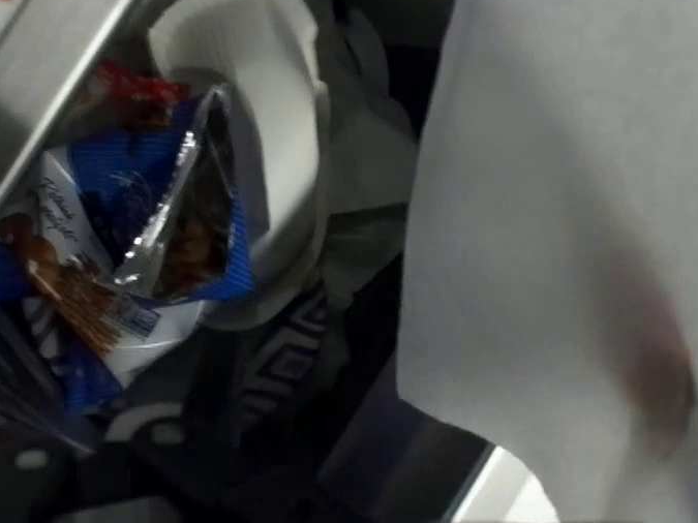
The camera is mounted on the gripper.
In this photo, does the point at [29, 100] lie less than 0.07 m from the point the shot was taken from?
No.
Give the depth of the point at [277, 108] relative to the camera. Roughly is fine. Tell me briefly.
Maybe 0.35 m.
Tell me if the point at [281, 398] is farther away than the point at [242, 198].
Yes.
